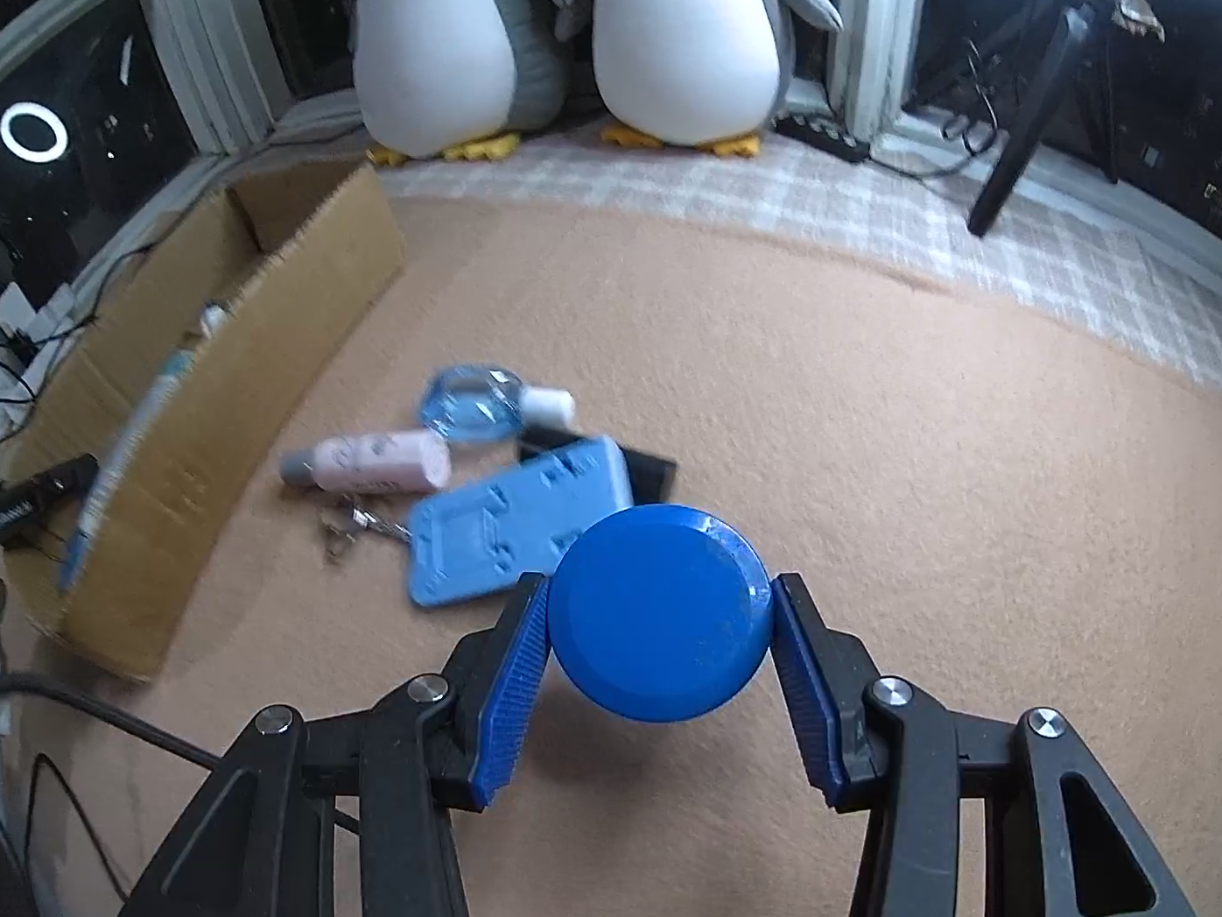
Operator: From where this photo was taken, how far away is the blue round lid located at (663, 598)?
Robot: 4.1 in or so.
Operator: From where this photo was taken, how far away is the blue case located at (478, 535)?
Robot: 6.3 in or so.
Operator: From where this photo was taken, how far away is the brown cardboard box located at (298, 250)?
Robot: 7.1 in or so.
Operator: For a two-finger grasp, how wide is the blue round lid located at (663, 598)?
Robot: roughly 1.8 in
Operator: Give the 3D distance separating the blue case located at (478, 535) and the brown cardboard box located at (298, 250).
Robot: Estimated: 5.8 in.
